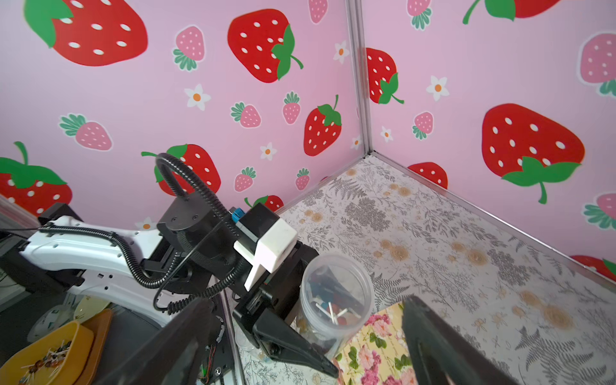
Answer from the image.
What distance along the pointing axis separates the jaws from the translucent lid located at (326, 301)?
around 60 mm

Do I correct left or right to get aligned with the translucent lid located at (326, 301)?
right

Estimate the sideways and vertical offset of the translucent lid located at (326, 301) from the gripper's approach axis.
17 mm right / 71 mm down

